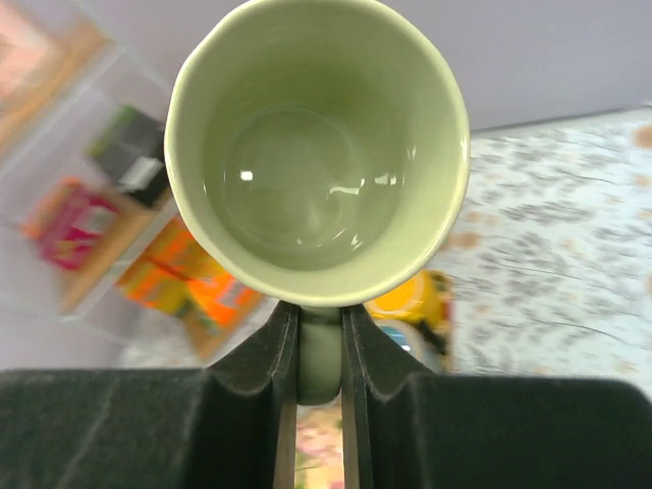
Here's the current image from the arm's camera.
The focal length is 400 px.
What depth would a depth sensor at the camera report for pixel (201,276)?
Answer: 0.667 m
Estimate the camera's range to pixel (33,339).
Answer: 0.703 m
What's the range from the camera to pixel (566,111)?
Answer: 0.567 m
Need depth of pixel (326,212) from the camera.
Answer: 0.167 m
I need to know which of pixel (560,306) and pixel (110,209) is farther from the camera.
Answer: pixel (110,209)
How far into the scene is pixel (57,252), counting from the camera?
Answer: 0.522 m
